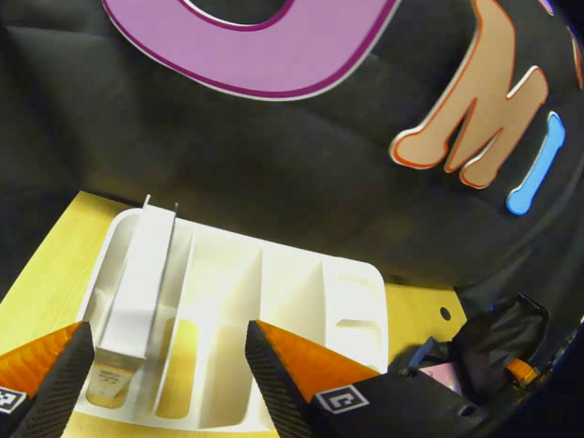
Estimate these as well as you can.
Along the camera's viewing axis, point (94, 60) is 22.0 centimeters out.
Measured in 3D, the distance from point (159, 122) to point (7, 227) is 35.5 centimeters.
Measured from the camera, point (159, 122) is 30.5 centimeters away.
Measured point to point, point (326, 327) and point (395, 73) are 32.1 centimeters apart.
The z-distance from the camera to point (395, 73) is 29.4 centimeters.
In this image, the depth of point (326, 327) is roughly 31.9 centimeters.
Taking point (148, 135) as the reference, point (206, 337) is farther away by 8.5 centimeters.
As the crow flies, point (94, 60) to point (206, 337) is 44.1 centimeters.
